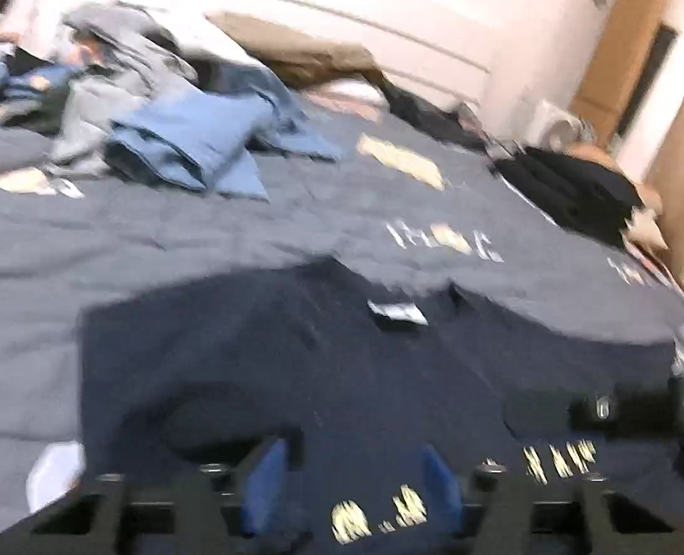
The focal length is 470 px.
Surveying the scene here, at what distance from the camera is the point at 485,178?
1.151 m

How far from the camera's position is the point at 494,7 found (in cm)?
177.3

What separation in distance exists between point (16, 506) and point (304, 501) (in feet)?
0.484

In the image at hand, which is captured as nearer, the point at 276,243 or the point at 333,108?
the point at 276,243

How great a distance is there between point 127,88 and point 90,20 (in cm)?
31.9

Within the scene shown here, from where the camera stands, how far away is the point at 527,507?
7.7 centimetres

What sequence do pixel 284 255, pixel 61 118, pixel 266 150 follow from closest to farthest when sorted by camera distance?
pixel 284 255
pixel 61 118
pixel 266 150

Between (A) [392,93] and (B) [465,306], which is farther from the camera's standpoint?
(A) [392,93]

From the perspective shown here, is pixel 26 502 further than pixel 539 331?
No

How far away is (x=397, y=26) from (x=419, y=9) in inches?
4.96

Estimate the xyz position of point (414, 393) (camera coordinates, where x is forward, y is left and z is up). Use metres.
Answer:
(0.329, -0.052, -0.083)

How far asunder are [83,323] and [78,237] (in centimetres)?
13.8

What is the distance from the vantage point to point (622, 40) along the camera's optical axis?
1749 mm

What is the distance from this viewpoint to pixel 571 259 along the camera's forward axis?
0.790 m

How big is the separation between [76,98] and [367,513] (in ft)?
1.963

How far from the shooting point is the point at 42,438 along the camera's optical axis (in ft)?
0.664

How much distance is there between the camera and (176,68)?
81.1 centimetres

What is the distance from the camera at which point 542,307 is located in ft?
1.869

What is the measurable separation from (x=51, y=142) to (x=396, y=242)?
46.0 cm

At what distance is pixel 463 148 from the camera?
139.3 centimetres

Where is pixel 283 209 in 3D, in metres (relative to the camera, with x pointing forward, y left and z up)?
(0.547, 0.068, 0.080)

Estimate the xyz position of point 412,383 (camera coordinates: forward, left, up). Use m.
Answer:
(0.339, -0.052, -0.077)

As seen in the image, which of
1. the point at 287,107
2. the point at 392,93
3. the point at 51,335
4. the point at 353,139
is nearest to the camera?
the point at 51,335
